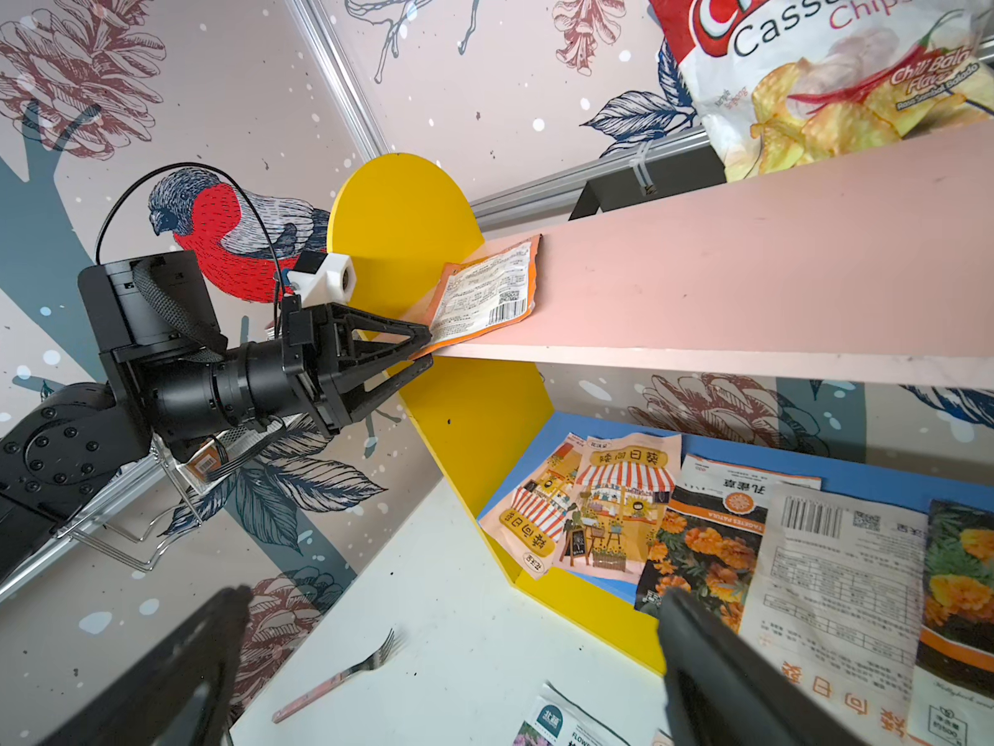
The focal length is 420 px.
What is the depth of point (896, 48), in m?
0.260
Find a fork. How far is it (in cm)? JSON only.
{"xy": [376, 659], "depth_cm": 61.0}
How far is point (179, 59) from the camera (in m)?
0.591
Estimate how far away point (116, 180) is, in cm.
56.4
